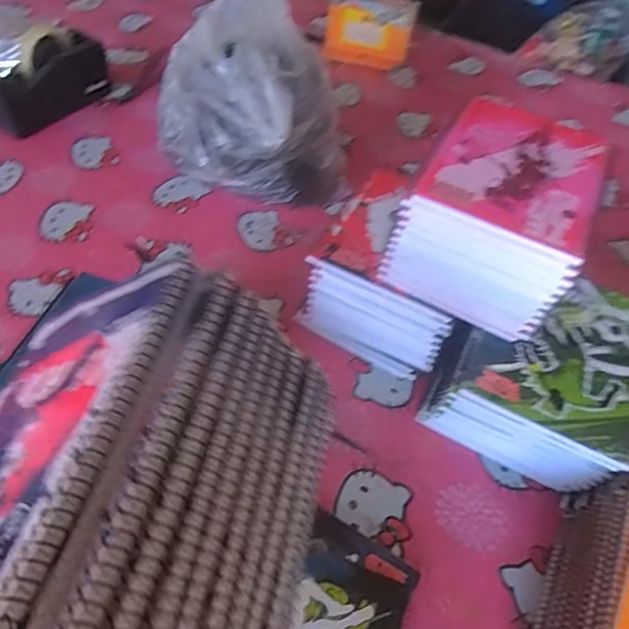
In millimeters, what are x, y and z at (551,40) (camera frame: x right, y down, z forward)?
(961, -1113, 2228)

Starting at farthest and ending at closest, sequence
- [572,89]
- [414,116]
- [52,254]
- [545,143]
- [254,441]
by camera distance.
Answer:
[572,89] > [414,116] > [52,254] > [545,143] > [254,441]

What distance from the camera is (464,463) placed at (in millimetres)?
583

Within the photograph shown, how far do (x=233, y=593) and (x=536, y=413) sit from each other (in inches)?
13.89

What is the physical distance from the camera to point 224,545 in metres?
0.233

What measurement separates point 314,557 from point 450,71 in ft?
3.328

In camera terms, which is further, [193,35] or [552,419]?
[193,35]

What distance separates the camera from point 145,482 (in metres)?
0.214

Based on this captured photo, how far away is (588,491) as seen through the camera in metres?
0.538

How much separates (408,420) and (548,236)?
0.816ft

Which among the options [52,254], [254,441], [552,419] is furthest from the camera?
[52,254]

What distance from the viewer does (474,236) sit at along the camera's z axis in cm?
48.4

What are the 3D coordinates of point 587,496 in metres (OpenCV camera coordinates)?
(0.264, 0.176, 0.543)

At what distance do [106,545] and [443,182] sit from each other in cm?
41.4

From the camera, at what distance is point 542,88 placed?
112.4cm

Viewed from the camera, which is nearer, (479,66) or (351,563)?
(351,563)

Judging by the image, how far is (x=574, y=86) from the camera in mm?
1137

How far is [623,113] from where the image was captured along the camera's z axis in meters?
1.071

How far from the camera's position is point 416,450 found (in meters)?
0.586

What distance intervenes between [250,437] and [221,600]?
0.240ft

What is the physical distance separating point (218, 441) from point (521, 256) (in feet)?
1.108

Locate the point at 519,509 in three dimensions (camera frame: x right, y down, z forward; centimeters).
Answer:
(20.5, 19.5, 55.7)
